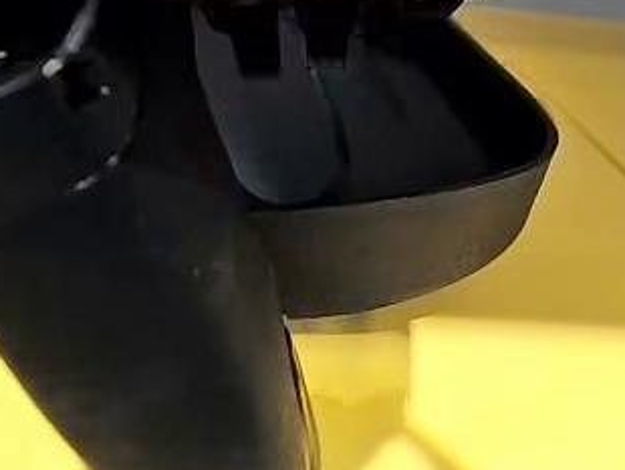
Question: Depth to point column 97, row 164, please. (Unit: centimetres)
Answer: 5.8 centimetres.

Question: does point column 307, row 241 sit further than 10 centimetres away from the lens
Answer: No.

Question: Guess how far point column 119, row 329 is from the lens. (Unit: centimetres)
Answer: 6.7 centimetres.

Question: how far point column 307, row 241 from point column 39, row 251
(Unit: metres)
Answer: 0.037 metres.

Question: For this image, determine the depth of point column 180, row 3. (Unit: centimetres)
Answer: 6.4 centimetres.

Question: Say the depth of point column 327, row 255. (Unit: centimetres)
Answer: 9.0 centimetres.

